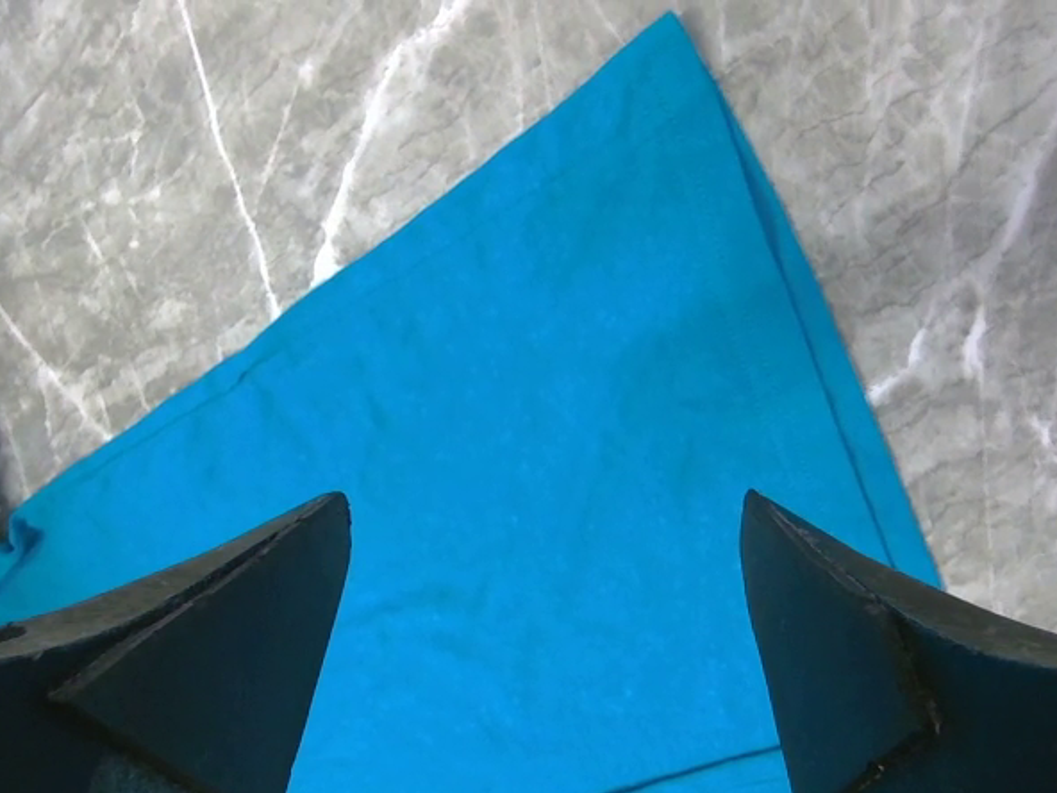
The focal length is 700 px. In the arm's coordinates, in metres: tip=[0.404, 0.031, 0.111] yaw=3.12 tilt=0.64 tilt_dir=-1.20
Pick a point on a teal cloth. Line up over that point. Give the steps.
Teal cloth: pixel (545, 392)
Going straight down, the gripper lands at: (633, 400)
Offset right in the picture ≈ -0.031 m
Offset up in the picture ≈ 0.001 m
Picture right, in the arm's axes = (cos(yaw), sin(yaw)) = (cos(3.12), sin(3.12)) = (-1.000, 0.022)
Picture up, in the arm's axes = (-sin(yaw), cos(yaw)) = (-0.022, -1.000)
Move = offset right × picture right + offset up × picture up = -0.031 × (-1.000, 0.022) + 0.001 × (-0.022, -1.000) = (0.031, -0.002) m
Goal = tip + move = (0.404, 0.031) + (0.031, -0.002) = (0.435, 0.029) m
Length of the move = √(0.031² + (-0.002)²) = 0.031 m
Lined up already (within 0.02 m)? 0.031 ≥ 0.02, so no
